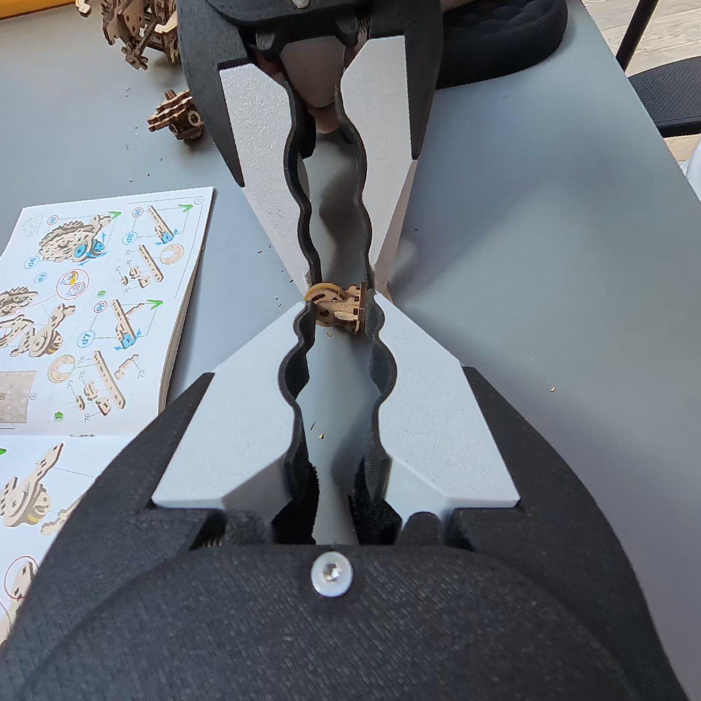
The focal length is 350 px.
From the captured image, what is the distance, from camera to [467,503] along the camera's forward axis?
65 mm

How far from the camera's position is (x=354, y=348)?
167 mm

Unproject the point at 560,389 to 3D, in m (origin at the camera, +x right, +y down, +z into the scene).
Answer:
(0.088, 0.016, 0.149)

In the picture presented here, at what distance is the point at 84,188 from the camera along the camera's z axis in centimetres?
23.3

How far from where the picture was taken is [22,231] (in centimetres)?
22.6

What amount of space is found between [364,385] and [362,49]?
13.1 cm

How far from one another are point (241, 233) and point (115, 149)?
139 millimetres

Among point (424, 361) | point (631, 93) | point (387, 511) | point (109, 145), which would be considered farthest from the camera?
point (109, 145)

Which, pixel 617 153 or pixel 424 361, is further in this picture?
pixel 617 153

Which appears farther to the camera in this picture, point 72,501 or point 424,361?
point 72,501

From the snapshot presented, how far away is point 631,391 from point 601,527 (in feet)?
0.363

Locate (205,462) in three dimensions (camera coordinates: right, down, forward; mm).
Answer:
(-29, 23, 71)

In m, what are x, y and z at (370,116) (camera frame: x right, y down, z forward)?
(0.008, -0.089, 0.128)

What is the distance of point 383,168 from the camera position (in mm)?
135

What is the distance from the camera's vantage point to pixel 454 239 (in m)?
0.181

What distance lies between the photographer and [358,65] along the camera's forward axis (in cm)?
12.2

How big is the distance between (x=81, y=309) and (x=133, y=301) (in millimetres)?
32

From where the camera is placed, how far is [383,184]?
0.137 m

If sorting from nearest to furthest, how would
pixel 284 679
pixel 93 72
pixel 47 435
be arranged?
pixel 284 679 < pixel 47 435 < pixel 93 72

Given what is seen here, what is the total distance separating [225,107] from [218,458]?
0.130 meters

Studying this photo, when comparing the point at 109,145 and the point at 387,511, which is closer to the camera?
the point at 387,511

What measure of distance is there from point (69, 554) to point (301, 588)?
0.039 metres

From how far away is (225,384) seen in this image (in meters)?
0.090
